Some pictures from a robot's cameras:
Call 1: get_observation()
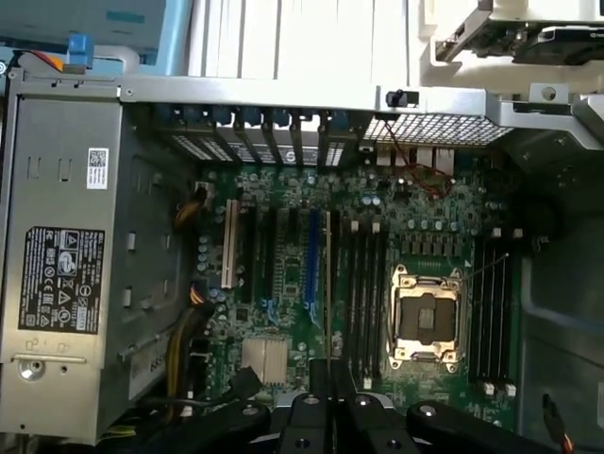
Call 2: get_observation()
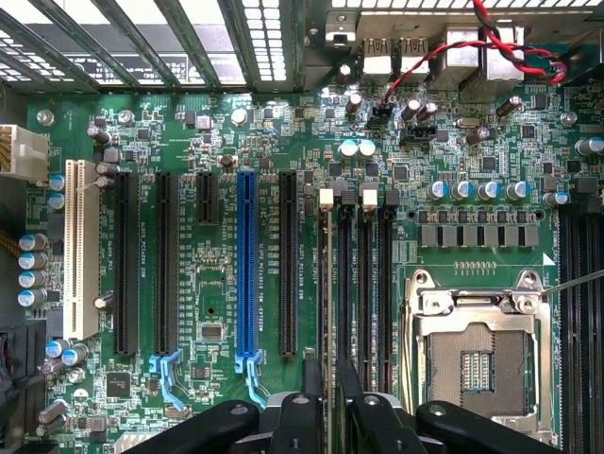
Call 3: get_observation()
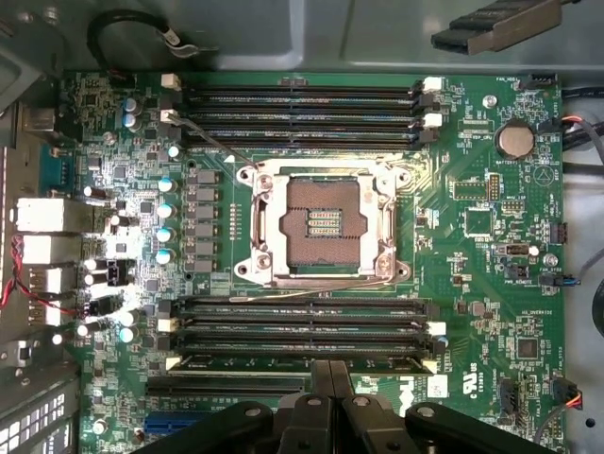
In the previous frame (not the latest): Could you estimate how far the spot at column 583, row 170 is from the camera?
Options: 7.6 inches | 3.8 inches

7.6 inches

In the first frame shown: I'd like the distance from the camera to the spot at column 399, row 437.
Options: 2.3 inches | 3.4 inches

3.4 inches

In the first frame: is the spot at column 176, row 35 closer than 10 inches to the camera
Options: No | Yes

No

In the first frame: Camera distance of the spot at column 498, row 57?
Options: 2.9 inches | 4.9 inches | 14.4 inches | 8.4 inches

14.4 inches

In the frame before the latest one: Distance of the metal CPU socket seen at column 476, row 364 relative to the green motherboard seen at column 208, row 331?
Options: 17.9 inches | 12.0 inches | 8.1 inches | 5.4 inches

5.4 inches

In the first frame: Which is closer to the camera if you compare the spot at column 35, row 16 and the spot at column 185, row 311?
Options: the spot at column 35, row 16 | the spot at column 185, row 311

the spot at column 185, row 311

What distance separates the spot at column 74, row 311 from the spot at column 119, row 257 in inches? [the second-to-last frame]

1.3 inches

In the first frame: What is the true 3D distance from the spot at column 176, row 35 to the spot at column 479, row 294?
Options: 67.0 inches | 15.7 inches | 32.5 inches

15.7 inches

